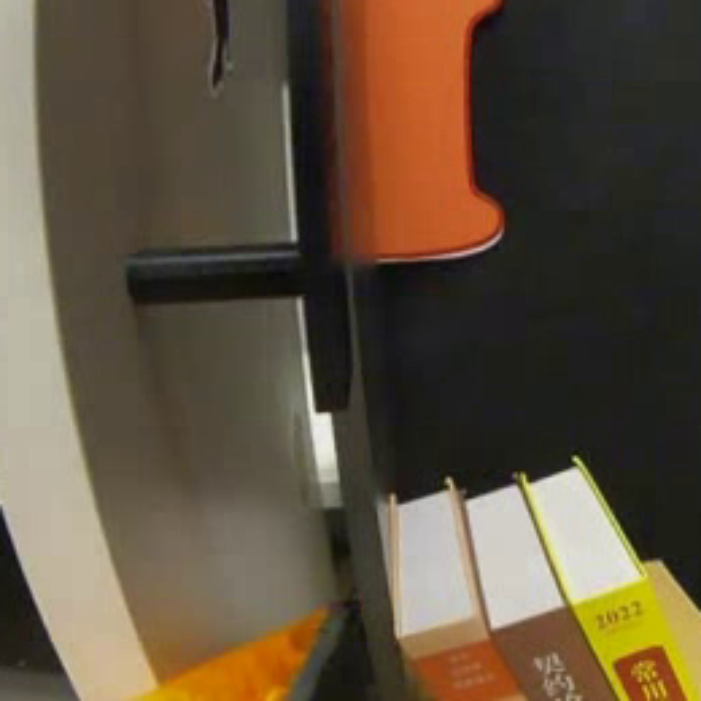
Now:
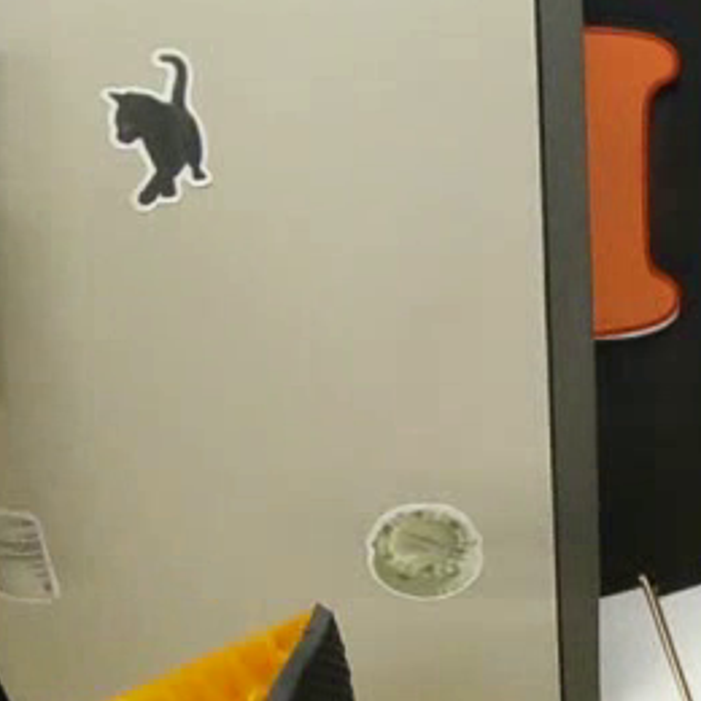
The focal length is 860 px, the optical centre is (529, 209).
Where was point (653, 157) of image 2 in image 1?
[475, 85]
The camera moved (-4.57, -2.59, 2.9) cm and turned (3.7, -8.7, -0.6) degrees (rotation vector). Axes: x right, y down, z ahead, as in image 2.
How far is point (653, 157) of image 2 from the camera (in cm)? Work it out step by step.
Match in image 1: (475, 85)
Lens distortion: too large to triangulate
Depth ~ 84.3 cm
